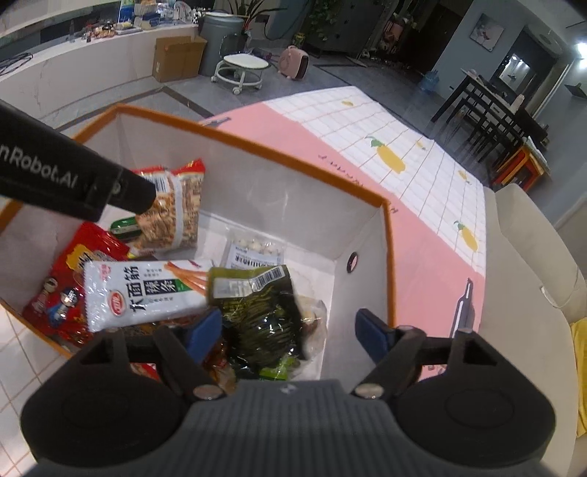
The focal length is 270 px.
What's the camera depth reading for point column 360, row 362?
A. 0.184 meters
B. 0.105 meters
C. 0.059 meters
A
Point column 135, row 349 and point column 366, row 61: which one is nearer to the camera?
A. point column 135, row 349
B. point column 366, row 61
A
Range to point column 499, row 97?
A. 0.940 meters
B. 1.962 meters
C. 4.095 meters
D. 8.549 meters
B
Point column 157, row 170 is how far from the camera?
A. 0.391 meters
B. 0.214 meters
B
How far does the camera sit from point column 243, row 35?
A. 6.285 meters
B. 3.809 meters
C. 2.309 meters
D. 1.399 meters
D
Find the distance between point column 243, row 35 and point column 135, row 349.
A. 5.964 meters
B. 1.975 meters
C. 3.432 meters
B
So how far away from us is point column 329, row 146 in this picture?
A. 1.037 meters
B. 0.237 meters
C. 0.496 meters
C
